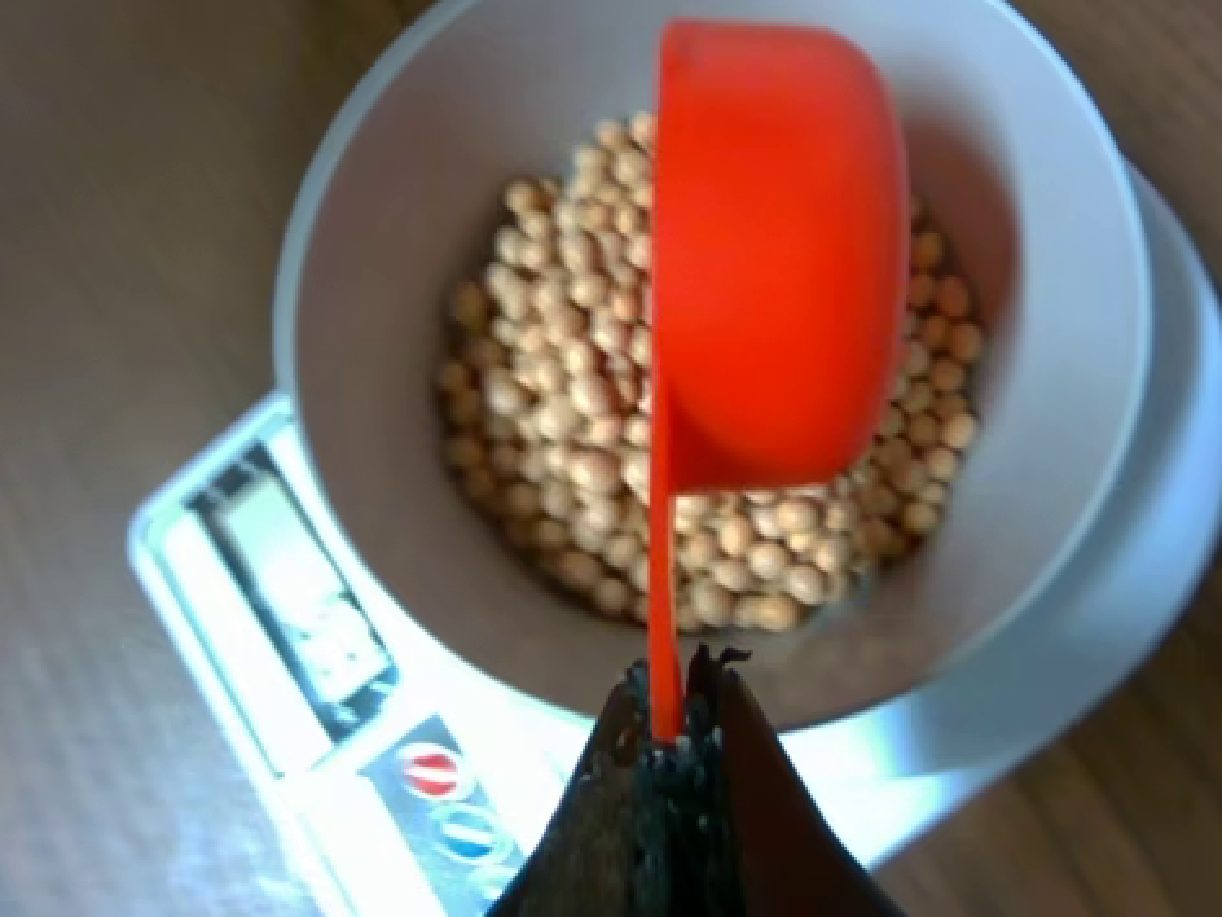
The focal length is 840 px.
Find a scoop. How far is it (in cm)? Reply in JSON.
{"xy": [780, 218], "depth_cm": 8.9}
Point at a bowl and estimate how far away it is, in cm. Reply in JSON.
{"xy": [521, 63], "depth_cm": 13.8}
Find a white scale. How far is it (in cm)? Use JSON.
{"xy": [407, 760], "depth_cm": 17.6}
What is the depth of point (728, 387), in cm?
9.3
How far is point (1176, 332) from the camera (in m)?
0.15
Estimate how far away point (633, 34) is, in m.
0.14
